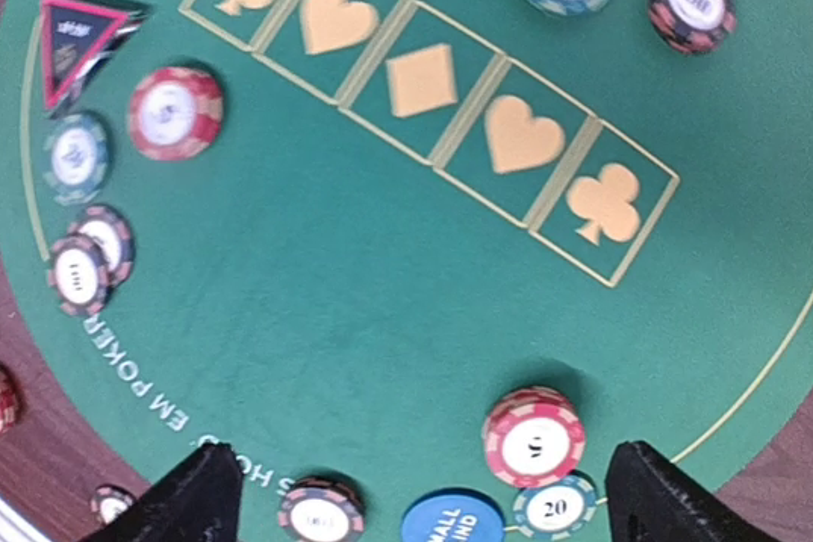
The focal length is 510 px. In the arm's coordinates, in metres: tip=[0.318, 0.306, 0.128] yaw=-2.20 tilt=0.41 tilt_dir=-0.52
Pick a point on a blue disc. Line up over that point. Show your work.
Blue disc: at (454, 530)
Spot straight below the gripper: (436, 337)
Gap right in the picture ≈ 0.008 m
Gap up in the picture ≈ -0.098 m
Picture right, in the arm's axes = (cos(yaw), sin(yaw)) = (cos(-2.20), sin(-2.20)) = (-0.589, -0.808)
Picture up, in the arm's axes = (-sin(yaw), cos(yaw)) = (0.808, -0.589)
Move = gap right * picture right + gap up * picture up = 0.008 * (-0.589, -0.808) + (-0.098) * (0.808, -0.589) = (-0.084, 0.051) m
New position = tip + move = (0.318, 0.306) + (-0.084, 0.051) = (0.234, 0.357) m
Length of the move = sqrt((-0.084)^2 + 0.051^2) = 0.098 m
Already lined up (within 0.02 m)? 0.098 >= 0.02, so no
